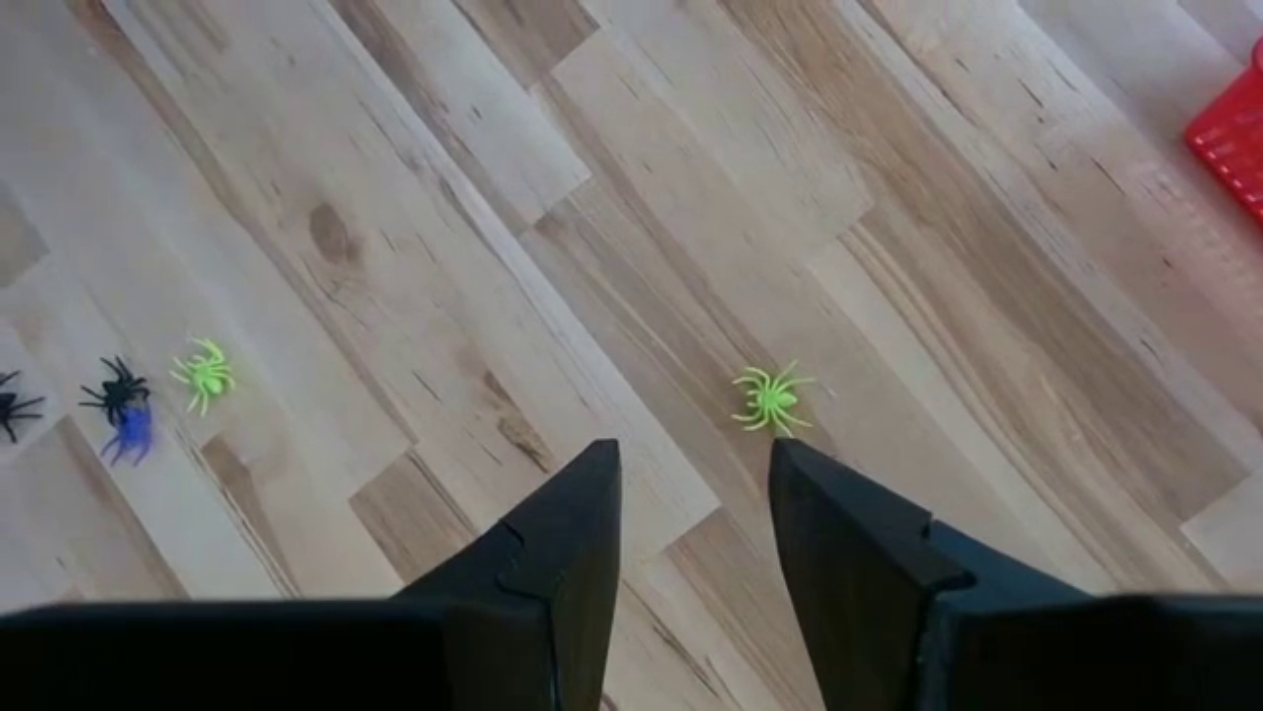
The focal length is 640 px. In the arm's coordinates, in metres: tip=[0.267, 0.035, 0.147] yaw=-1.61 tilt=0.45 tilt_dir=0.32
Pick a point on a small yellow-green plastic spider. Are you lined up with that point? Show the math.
Small yellow-green plastic spider: at (774, 397)
Spot straight below the gripper: (732, 426)
Gap right in the image ≈ 0.017 m
Gap up in the image ≈ 0.012 m
Image right, in the arm's axes = (cos(yaw), sin(yaw)) = (cos(-1.61), sin(-1.61)) = (-0.039, -0.999)
Image up, in the arm's axes = (-sin(yaw), cos(yaw)) = (0.999, -0.039)
Move = gap right × image right + gap up × image up = 0.017 × (-0.039, -0.999) + 0.012 × (0.999, -0.039) = (0.011, -0.017) m
New position = tip + move = (0.267, 0.035) + (0.011, -0.017) = (0.278, 0.018) m
Distance to move = √(0.011² + (-0.017)²) = 0.02025 m
Lined up (within 0.02 m)? 0.02025 ≥ 0.02, so no
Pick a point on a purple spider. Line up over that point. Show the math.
Purple spider: at (133, 433)
Spot straight below the gripper: (732, 426)
Gap right in the image ≈ -0.280 m
Gap up in the image ≈ -0.006 m
Image right, in the arm's axes = (cos(yaw), sin(yaw)) = (cos(-1.61), sin(-1.61)) = (-0.039, -0.999)
Image up, in the arm's axes = (-sin(yaw), cos(yaw)) = (0.999, -0.039)
Move = gap right × image right + gap up × image up = -0.280 × (-0.039, -0.999) + (-0.006) × (0.999, -0.039) = (0.005, 0.280) m
New position = tip + move = (0.267, 0.035) + (0.005, 0.280) = (0.272, 0.315) m
Distance to move = √(0.005² + 0.280²) = 0.280 m
Lined up before the move (within 0.02 m)? 0.280 ≥ 0.02, so no
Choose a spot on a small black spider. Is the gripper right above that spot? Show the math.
Small black spider: at (125, 388)
Spot straight below the gripper: (732, 426)
Gap right in the image ≈ -0.285 m
Gap up in the image ≈ 0.016 m
Image right, in the arm's axes = (cos(yaw), sin(yaw)) = (cos(-1.61), sin(-1.61)) = (-0.039, -0.999)
Image up, in the arm's axes = (-sin(yaw), cos(yaw)) = (0.999, -0.039)
Move = gap right × image right + gap up × image up = -0.285 × (-0.039, -0.999) + 0.016 × (0.999, -0.039) = (0.027, 0.284) m
New position = tip + move = (0.267, 0.035) + (0.027, 0.284) = (0.294, 0.319) m
Distance to move = √(0.027² + 0.284²) = 0.285 m
Lined up (within 0.02 m)? 0.285 ≥ 0.02, so no
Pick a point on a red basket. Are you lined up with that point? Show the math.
Red basket: at (1226, 131)
Spot straight below the gripper: (732, 426)
Gap right in the image ≈ 0.181 m
Gap up in the image ≈ 0.109 m
Image right, in the arm's axes = (cos(yaw), sin(yaw)) = (cos(-1.61), sin(-1.61)) = (-0.039, -0.999)
Image up, in the arm's axes = (-sin(yaw), cos(yaw)) = (0.999, -0.039)
Move = gap right × image right + gap up × image up = 0.181 × (-0.039, -0.999) + 0.109 × (0.999, -0.039) = (0.102, -0.185) m
New position = tip + move = (0.267, 0.035) + (0.102, -0.185) = (0.369, -0.150) m
Distance to move = √(0.102² + (-0.185)²) = 0.211 m
Lined up (within 0.02 m)? 0.211 ≥ 0.02, so no
